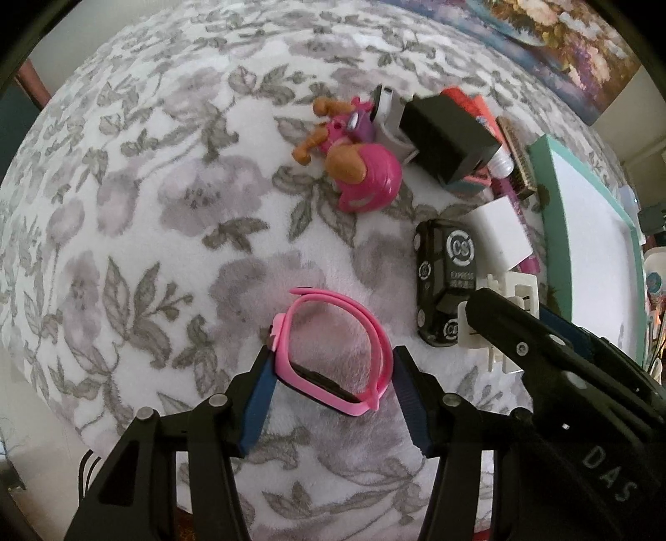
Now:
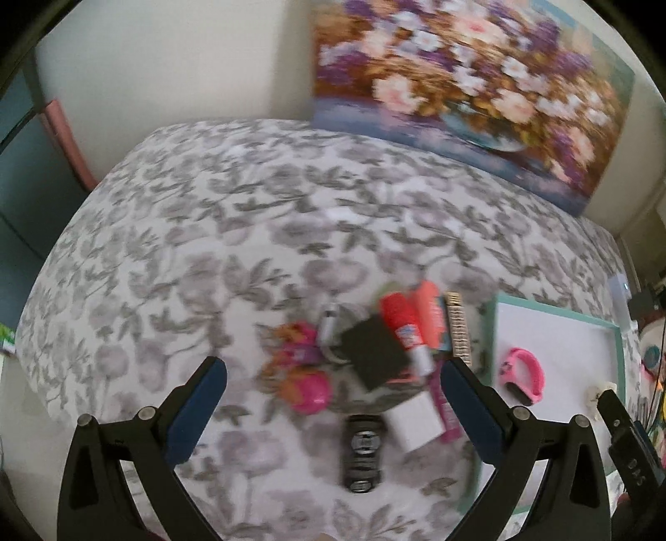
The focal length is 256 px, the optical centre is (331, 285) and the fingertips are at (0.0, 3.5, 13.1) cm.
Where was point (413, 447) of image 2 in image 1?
[509, 264]
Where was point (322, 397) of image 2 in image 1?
[391, 180]
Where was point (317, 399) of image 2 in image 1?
[387, 179]
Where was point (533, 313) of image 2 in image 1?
[573, 170]
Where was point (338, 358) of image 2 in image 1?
[399, 141]
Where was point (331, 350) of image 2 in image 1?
[390, 129]
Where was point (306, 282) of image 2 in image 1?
[338, 82]
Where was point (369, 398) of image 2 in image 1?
[438, 204]
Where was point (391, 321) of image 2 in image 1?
[463, 108]
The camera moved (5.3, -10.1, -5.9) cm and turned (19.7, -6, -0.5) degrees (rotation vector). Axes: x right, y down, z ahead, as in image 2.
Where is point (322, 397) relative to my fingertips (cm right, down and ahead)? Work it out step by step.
Match in image 1: (391, 180)
Lens distortion: too large to triangulate
Depth ≈ 18.9 cm
Right of the camera ≈ -0.7 cm
Down from the camera ≈ 8.8 cm
From the fingertips = (right, down, depth) - fingertips = (-0.7, 8.8, 18.9) - (0.0, 3.5, 13.1) = (-0.7, 5.3, 5.8) cm
Is that point where the fingertips would close? no
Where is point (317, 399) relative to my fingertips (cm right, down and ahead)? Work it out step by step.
Match in image 1: (387, 179)
Lens distortion: too large to triangulate
Depth ≈ 18.6 cm
Right of the camera ≈ -1.1 cm
Down from the camera ≈ 8.9 cm
From the fingertips = (right, down, depth) - fingertips = (-1.1, 8.9, 18.6) - (0.0, 3.5, 13.1) = (-1.1, 5.4, 5.5) cm
Is that point where the fingertips would close? no
